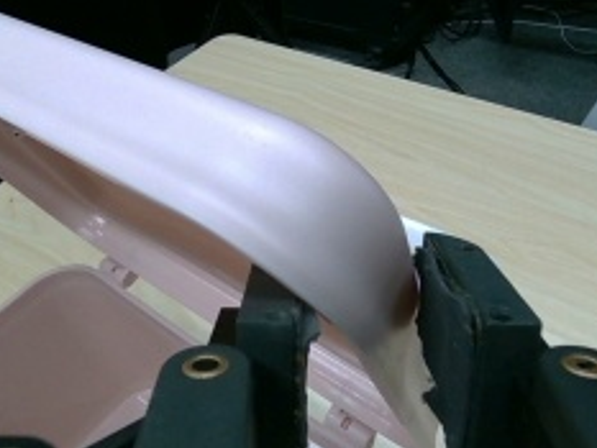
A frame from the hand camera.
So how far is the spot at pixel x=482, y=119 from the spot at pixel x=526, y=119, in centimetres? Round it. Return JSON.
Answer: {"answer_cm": 4}
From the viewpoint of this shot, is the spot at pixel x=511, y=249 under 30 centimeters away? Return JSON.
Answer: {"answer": false}
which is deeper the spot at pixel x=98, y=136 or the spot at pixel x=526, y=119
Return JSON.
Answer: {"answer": "spot at pixel x=526, y=119"}
